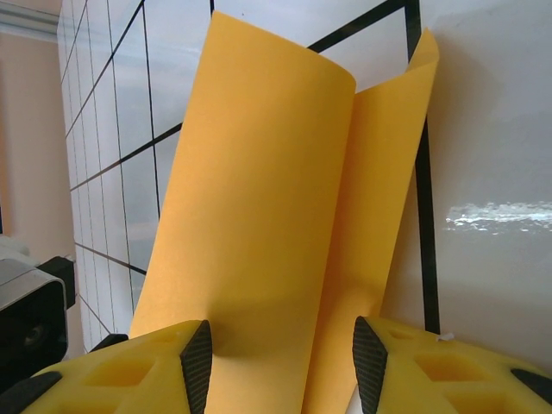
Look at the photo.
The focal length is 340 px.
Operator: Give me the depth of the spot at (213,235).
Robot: 93 millimeters
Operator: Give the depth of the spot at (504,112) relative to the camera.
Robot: 69 millimeters
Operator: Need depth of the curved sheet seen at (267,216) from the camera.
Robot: 90 millimeters
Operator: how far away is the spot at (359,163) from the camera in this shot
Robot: 91 millimeters
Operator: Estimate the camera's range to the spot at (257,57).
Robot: 85 millimeters
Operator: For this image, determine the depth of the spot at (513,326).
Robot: 70 millimeters
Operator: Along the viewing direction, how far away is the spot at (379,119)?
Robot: 86 millimeters
